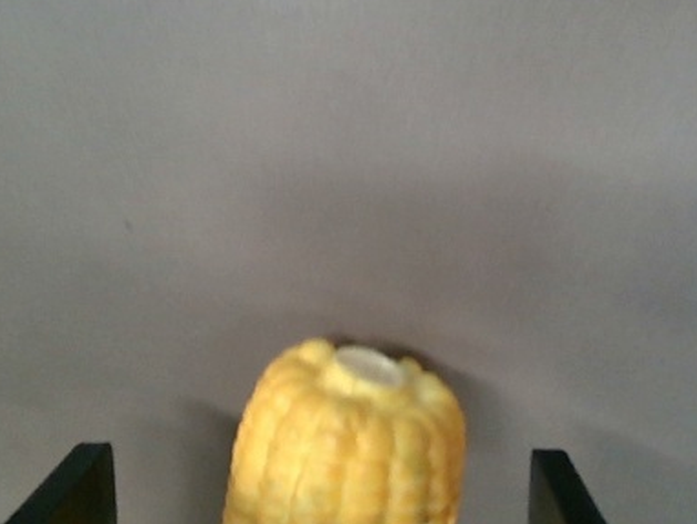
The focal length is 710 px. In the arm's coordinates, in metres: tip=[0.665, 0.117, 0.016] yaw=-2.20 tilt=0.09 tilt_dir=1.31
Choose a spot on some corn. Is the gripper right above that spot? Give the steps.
Corn: pixel (347, 451)
Going straight down, the gripper lands at: (328, 464)
Error right in the image ≈ 0.007 m
Error up in the image ≈ 0.015 m
Image right, in the arm's axes = (cos(yaw), sin(yaw)) = (cos(-2.20), sin(-2.20)) = (-0.589, -0.808)
Image up, in the arm's axes = (-sin(yaw), cos(yaw)) = (0.808, -0.589)
Move = error right × image right + error up × image up = 0.007 × (-0.589, -0.808) + 0.015 × (0.808, -0.589) = (0.008, -0.014) m
New position = tip + move = (0.665, 0.117) + (0.008, -0.014) = (0.673, 0.103) m
Distance to move = √(0.008² + (-0.014)²) = 0.016 m
Lined up (within 0.02 m)? 0.016 < 0.02, so yes
